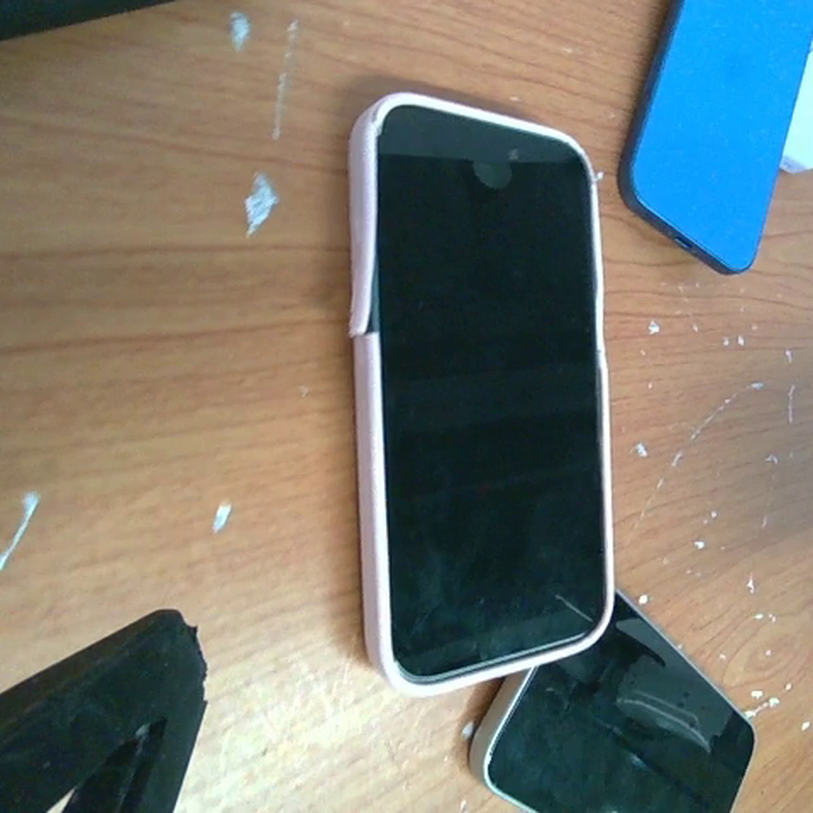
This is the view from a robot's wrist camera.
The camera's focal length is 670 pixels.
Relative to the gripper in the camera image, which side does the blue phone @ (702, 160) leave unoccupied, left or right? left
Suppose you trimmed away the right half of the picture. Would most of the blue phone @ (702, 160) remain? no
